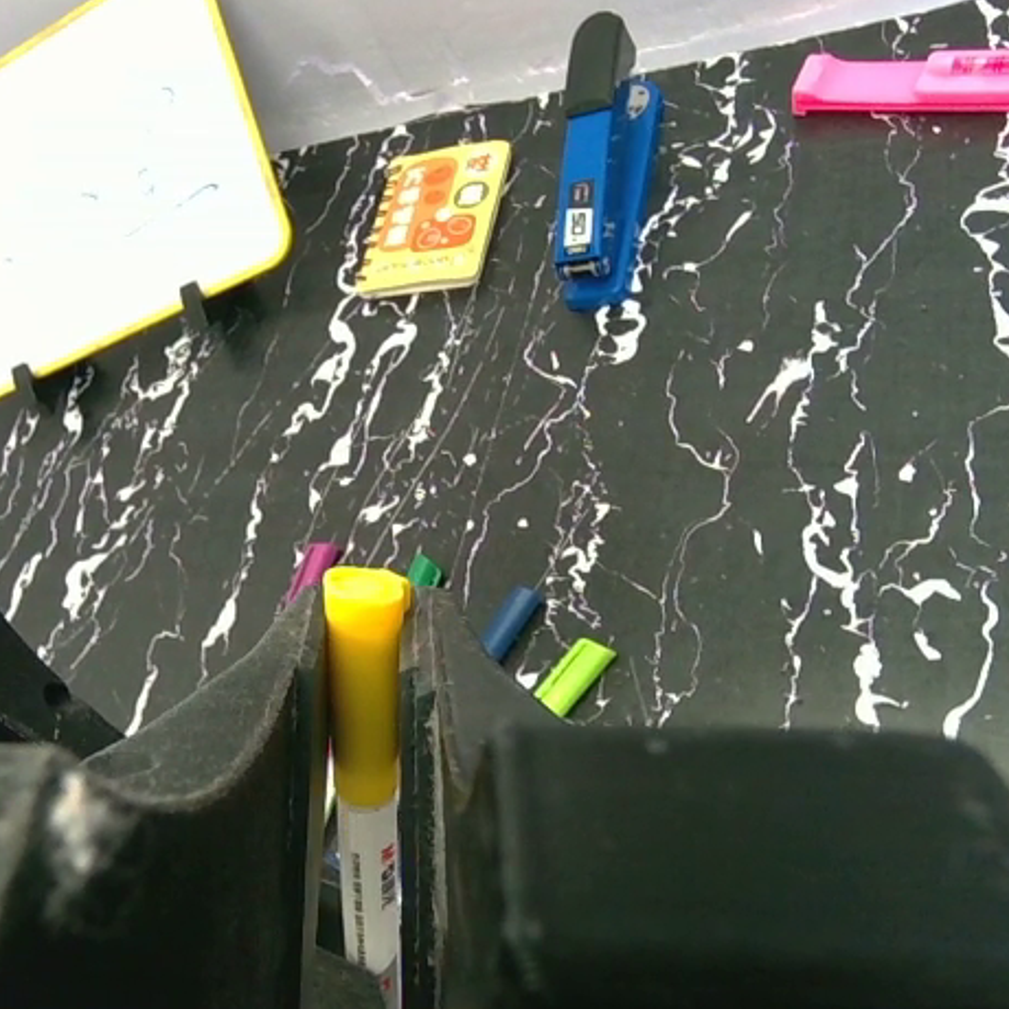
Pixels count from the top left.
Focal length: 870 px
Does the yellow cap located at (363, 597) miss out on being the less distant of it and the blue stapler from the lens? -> no
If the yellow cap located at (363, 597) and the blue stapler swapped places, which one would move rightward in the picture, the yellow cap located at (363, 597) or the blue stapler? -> the yellow cap
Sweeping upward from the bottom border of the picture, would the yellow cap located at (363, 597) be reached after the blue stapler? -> no
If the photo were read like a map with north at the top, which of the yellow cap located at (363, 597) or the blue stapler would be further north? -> the blue stapler
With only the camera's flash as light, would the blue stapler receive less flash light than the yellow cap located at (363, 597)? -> yes
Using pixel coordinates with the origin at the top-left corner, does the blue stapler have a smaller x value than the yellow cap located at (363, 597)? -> no
